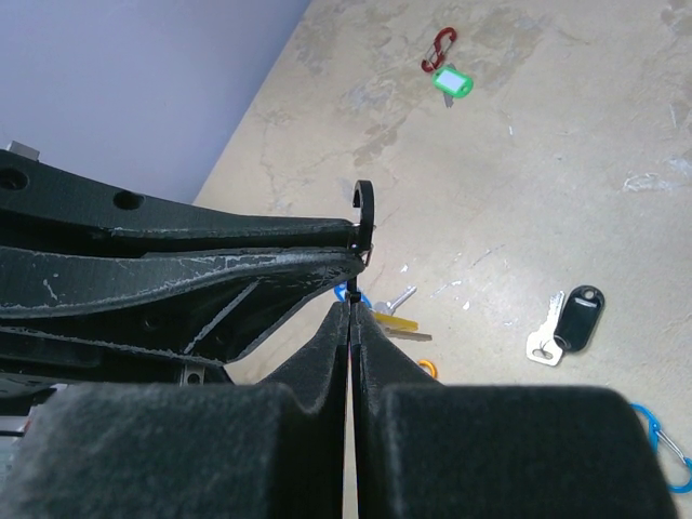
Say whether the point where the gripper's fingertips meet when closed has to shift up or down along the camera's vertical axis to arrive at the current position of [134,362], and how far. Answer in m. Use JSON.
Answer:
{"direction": "down", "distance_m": 0.022}

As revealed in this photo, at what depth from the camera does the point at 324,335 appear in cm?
10.8

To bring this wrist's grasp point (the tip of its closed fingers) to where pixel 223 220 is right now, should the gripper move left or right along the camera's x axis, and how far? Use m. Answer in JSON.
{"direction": "left", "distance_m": 0.043}

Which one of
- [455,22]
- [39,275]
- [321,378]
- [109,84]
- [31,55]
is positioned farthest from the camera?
[109,84]

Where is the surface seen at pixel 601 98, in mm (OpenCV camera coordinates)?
(193, -129, 326)

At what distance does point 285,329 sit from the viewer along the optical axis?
18.32 inches

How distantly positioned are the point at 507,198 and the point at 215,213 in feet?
0.891

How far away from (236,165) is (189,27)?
0.647 ft

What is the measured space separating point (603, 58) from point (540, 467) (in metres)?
0.398

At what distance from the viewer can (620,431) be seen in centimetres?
3.2

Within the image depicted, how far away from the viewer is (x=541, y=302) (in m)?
0.312

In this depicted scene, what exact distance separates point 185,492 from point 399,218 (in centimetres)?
39.2

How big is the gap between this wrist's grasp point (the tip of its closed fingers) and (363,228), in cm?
3.1

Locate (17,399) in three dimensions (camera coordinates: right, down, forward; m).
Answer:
(-0.181, 0.073, 0.227)

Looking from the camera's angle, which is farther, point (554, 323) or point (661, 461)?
point (554, 323)

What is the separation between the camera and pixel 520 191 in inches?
13.60

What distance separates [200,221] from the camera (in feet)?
0.472

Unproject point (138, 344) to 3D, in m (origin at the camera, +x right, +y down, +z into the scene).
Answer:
(-0.077, 0.028, 0.151)

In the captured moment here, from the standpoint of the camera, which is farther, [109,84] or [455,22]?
[109,84]

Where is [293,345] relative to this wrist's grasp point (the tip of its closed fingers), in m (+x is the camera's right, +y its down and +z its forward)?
(-0.062, 0.070, 0.302)

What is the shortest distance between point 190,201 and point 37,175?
60.4cm

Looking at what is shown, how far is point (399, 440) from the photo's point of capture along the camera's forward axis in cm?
3.2

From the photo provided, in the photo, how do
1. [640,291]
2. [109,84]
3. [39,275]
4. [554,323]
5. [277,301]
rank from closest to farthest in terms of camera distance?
[39,275], [277,301], [640,291], [554,323], [109,84]

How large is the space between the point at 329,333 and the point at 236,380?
421mm

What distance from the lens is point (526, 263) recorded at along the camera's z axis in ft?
1.071

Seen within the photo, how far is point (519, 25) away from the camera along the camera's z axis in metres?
0.391

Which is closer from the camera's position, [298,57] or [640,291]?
[640,291]
